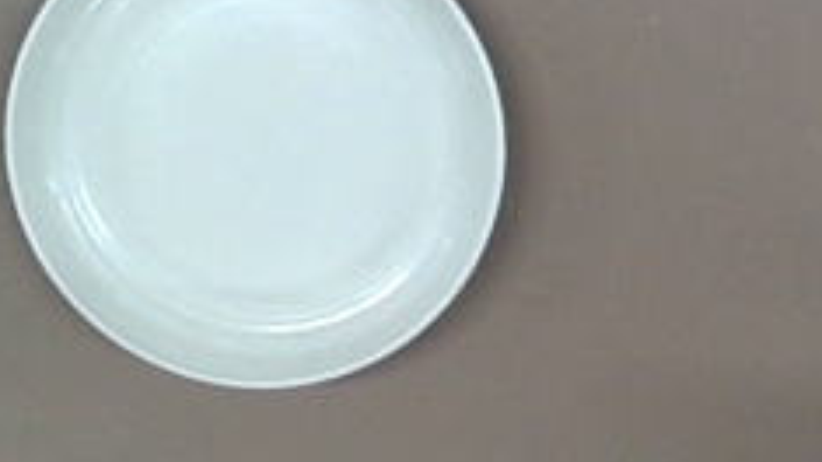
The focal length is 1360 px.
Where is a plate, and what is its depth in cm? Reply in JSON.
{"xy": [257, 152], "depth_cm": 55.5}
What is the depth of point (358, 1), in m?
0.540
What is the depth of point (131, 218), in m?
0.560
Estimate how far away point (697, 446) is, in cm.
57.9
